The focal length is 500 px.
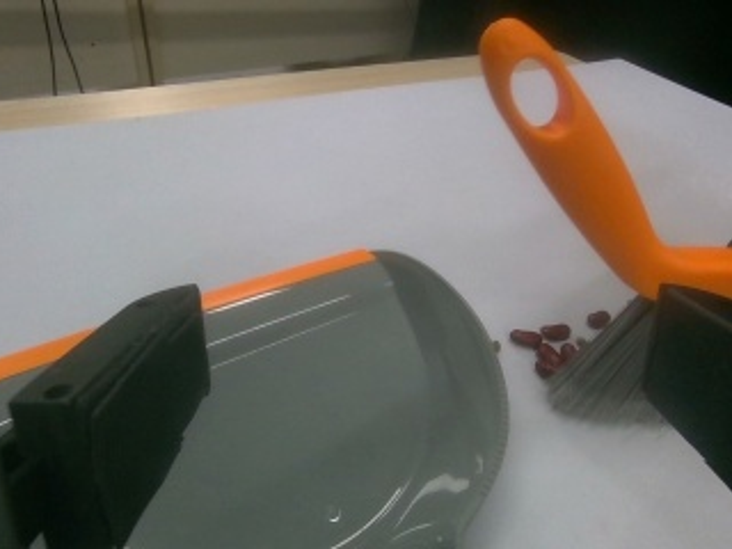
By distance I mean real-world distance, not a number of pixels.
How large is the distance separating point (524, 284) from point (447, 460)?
12.1cm

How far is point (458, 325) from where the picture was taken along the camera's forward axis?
0.217 meters

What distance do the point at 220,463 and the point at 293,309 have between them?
77mm

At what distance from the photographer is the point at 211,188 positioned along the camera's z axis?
302 millimetres

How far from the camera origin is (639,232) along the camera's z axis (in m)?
0.170

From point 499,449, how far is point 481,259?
0.128 meters

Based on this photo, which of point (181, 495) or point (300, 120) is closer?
point (181, 495)

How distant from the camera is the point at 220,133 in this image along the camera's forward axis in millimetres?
354

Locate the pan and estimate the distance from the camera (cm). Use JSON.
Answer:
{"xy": [325, 422], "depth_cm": 19.2}

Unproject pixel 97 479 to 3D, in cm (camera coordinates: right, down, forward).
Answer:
(-3.3, 2.5, 6.1)

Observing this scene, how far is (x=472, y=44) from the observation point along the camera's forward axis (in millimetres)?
1448

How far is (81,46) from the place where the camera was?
3.972 ft

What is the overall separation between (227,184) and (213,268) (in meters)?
0.080

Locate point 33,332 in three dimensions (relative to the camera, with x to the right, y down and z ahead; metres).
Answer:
(-0.139, 0.024, 0.208)

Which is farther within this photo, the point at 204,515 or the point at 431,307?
the point at 431,307

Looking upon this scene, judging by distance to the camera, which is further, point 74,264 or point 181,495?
point 74,264

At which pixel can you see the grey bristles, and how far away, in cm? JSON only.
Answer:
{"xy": [600, 367], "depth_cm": 21.6}

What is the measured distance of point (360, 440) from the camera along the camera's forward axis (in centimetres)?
18.8

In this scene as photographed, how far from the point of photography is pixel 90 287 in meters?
0.231
